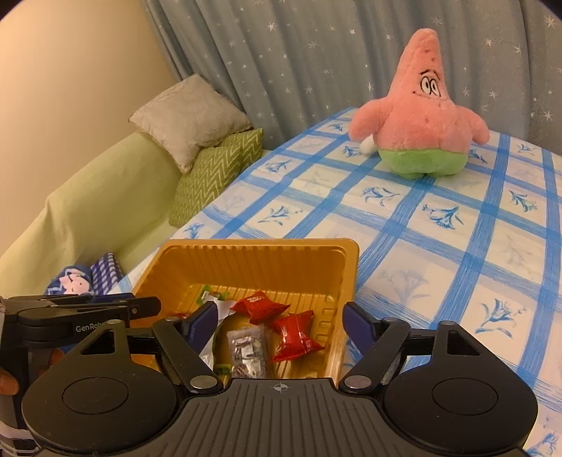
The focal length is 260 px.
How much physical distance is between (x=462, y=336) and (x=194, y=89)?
1385 millimetres

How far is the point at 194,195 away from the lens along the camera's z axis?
100.3 centimetres

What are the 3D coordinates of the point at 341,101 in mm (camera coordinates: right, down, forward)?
(206, -477, 777)

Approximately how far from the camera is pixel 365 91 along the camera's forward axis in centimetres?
67.4

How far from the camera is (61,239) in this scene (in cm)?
89.9

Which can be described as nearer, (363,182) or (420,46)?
(420,46)

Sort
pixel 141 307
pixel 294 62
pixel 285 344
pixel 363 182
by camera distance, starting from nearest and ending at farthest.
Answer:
pixel 141 307, pixel 285 344, pixel 363 182, pixel 294 62

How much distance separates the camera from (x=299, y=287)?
0.306 m

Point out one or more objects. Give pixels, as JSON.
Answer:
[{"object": "clear silver packet", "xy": [247, 347]}]

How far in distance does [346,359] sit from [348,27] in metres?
0.791

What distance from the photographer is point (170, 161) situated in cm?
115.8

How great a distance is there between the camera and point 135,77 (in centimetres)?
109.7

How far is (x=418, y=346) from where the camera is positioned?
7.8cm

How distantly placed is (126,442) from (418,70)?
46.4 cm

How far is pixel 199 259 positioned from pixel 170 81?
1.444 m

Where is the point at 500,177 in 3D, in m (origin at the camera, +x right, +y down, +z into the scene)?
(0.386, -0.116, 0.332)

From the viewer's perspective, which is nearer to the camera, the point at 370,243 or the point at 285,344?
the point at 285,344

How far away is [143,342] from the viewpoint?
77mm
